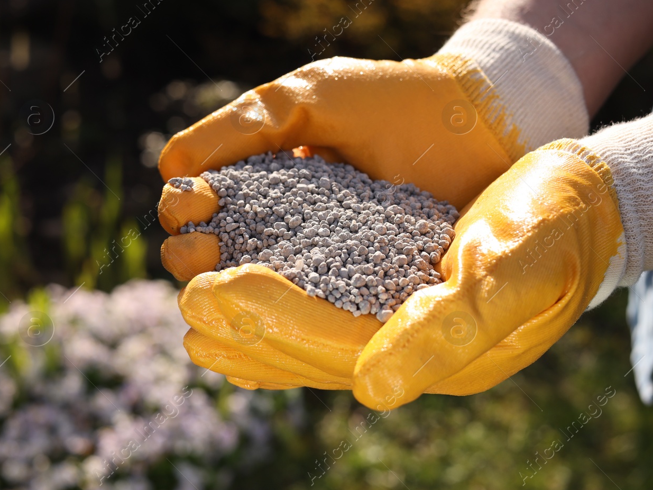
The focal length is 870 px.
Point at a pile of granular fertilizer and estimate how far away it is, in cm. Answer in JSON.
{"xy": [330, 228], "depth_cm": 50.1}
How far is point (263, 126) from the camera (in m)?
0.53
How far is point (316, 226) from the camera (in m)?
0.50
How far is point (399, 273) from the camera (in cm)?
47.3
